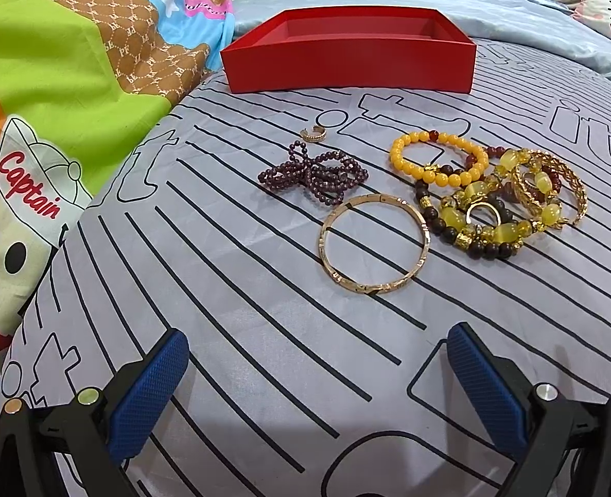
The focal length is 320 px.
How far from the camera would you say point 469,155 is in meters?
0.180

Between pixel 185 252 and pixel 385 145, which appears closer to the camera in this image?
pixel 185 252

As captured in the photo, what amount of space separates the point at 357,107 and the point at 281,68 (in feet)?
0.278

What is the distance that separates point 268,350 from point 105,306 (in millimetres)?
98

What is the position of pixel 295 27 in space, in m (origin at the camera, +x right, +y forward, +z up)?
(-0.019, 0.408, 0.344)

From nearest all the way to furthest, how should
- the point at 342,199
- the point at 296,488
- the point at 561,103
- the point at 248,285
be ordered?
the point at 296,488
the point at 248,285
the point at 342,199
the point at 561,103

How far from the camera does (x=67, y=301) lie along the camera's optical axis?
153 mm

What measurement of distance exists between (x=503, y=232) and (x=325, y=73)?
0.211 m

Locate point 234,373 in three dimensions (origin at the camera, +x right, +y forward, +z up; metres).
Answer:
(-0.029, 0.121, -0.052)

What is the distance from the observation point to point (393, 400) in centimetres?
10.6

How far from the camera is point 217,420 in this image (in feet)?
0.357

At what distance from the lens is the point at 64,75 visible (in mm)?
213

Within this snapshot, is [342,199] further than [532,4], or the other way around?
[532,4]

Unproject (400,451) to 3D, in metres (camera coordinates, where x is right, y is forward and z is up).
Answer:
(0.033, 0.093, -0.073)

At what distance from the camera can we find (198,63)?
0.365 metres

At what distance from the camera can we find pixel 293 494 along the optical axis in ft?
0.287

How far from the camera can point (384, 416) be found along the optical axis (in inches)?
4.04

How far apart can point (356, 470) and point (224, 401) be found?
0.057 m

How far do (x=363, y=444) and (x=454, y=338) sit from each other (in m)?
0.052

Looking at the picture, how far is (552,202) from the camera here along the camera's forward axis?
13.8cm

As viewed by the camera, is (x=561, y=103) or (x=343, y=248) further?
(x=561, y=103)

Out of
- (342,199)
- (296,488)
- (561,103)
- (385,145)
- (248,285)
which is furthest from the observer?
(561,103)

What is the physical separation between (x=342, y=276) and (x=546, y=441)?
111 mm
